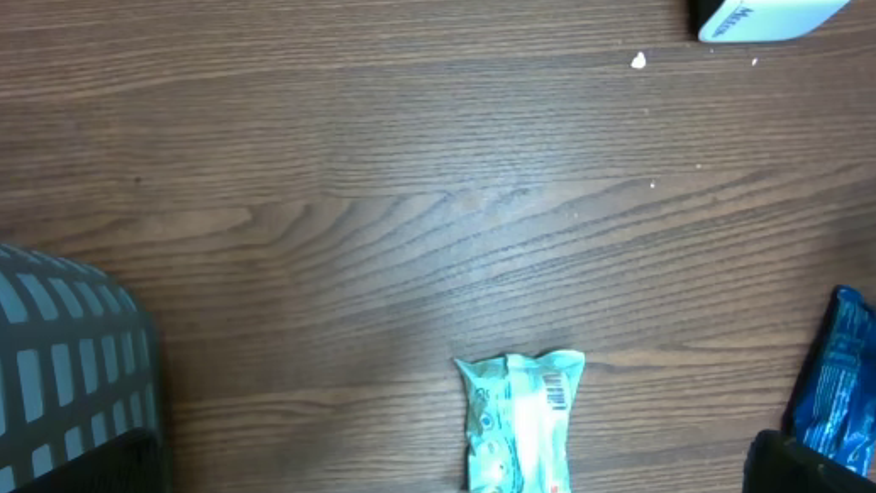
[INFO] the teal packet at (521, 388) distance along gripper axis: 21.2 cm
[INFO] the teal packet at (521, 388) L/R of the fingertips: right
[INFO] the blue packet at (871, 341) lateral displacement from the fingertips: right by 30.3 cm
[INFO] TCP approach offset of the blue packet at (871, 341): 25.5 cm
